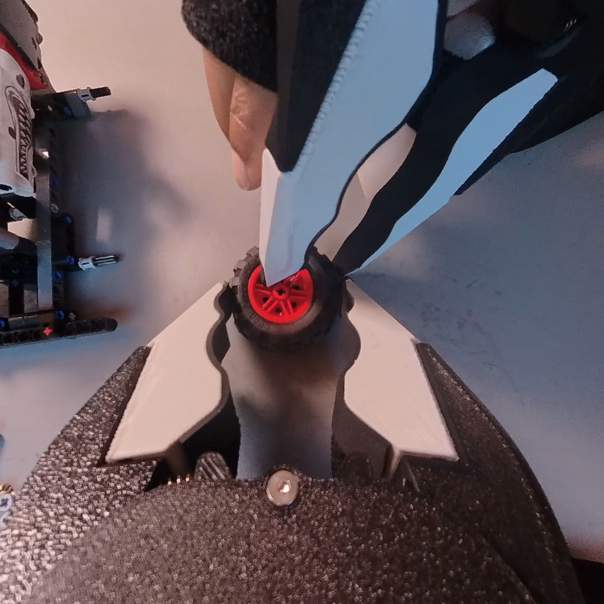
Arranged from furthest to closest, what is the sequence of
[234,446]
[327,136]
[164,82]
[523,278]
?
[164,82]
[523,278]
[234,446]
[327,136]

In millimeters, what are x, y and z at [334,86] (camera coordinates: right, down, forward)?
(6, -46, 62)

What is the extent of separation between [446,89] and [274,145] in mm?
57

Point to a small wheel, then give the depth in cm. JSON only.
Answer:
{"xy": [278, 302], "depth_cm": 12.9}

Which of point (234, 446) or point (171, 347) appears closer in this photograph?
point (171, 347)

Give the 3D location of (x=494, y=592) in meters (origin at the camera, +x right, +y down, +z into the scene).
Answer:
(0.028, 0.042, 0.040)

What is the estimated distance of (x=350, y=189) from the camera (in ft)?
0.56

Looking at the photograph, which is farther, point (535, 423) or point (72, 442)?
point (535, 423)

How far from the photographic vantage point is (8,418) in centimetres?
14.0

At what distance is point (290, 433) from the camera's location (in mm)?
136

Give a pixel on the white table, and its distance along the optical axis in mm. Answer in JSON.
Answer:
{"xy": [498, 339], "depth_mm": 146}

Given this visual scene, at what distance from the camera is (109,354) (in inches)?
5.82

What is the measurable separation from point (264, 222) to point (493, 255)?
13.1 cm

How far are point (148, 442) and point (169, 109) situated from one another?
21.4 cm

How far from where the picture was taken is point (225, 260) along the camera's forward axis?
0.529 ft

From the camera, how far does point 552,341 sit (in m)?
0.14

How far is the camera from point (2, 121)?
11.6 centimetres

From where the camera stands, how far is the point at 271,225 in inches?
3.74

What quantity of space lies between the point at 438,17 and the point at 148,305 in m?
0.16
